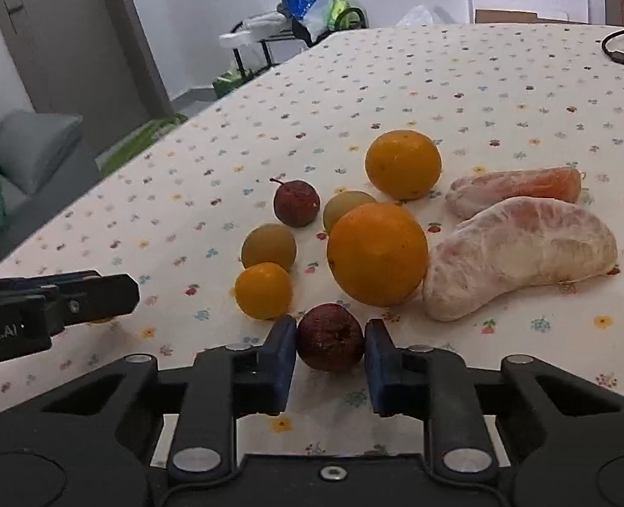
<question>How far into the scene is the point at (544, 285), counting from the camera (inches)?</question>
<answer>It's about 7 in away.</answer>
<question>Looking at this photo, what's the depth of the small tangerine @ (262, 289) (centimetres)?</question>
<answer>Around 19 cm.</answer>
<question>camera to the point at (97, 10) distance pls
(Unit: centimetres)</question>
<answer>Depth: 223 cm.</answer>
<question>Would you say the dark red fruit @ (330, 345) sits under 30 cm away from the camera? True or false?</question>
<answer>True.</answer>
